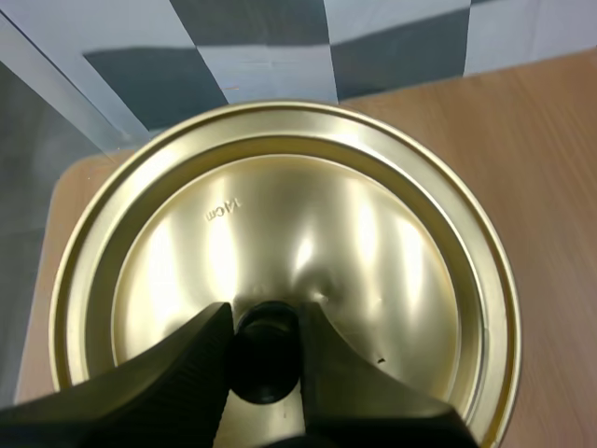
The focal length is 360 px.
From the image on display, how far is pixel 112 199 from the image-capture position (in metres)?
0.147

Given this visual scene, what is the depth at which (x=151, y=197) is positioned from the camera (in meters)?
0.150

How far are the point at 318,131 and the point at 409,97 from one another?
34.7cm

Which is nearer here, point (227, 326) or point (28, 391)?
point (227, 326)

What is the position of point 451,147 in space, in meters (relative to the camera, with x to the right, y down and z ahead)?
(0.167, -0.086, 0.413)

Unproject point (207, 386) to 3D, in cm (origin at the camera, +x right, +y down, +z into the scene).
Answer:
(-2.6, 4.4, 9.7)

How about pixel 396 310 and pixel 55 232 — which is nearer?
pixel 396 310

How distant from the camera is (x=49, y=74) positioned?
45.7cm

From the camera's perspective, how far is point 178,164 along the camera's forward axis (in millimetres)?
148

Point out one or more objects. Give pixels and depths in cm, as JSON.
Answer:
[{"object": "golden metal lid", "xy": [364, 234], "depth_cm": 14.7}]

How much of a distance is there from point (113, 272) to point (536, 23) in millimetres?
495

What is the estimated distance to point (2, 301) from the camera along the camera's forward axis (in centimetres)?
49.8

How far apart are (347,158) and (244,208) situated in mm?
47

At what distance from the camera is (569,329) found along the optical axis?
323mm

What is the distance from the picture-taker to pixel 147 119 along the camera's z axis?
1.780ft

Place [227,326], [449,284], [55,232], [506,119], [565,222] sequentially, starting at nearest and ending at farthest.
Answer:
[227,326] → [449,284] → [565,222] → [506,119] → [55,232]

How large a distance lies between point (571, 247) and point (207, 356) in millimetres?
383

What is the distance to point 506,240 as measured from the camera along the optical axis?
0.365 metres
